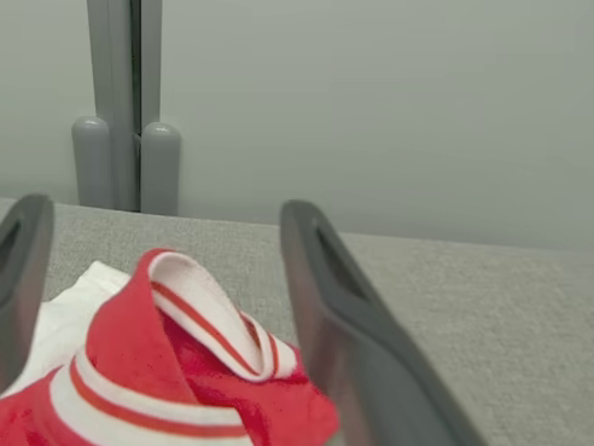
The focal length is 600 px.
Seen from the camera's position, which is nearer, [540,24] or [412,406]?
[412,406]

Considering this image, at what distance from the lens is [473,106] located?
0.550 m

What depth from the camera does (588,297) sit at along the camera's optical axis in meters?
0.315

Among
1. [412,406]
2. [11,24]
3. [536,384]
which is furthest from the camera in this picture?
[11,24]

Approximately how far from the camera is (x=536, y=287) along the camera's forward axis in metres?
0.317

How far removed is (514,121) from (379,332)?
1.702ft

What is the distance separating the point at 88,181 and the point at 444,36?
14.09 inches

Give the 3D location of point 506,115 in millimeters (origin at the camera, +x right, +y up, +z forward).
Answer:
(180, 96, 556)

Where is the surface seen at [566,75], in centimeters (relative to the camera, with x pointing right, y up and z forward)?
(22.0, 12.3, 53.1)

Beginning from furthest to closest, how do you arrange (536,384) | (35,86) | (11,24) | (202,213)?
(202,213)
(35,86)
(11,24)
(536,384)

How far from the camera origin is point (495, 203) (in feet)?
2.057

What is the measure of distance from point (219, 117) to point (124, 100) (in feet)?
0.301

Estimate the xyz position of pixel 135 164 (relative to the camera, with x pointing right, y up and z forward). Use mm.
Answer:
(-167, 61, 595)

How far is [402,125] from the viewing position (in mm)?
560

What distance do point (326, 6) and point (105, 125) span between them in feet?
0.768

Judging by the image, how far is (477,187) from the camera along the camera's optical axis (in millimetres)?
613

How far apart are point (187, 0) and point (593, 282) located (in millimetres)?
345

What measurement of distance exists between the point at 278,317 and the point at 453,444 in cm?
19.5

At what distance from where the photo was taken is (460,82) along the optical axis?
0.532 meters

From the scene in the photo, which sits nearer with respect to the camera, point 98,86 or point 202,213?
point 98,86

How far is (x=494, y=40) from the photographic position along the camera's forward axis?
506mm

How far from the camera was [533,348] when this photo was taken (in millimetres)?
280

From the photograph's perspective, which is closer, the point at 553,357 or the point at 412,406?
the point at 412,406
